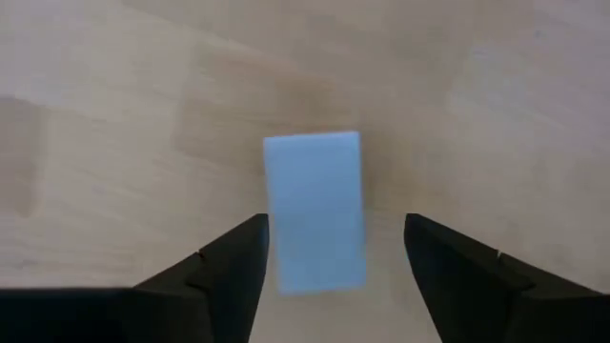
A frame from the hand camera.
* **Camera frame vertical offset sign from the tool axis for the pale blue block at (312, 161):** up
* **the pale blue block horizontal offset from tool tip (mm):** left by 9
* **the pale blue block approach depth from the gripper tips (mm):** 13
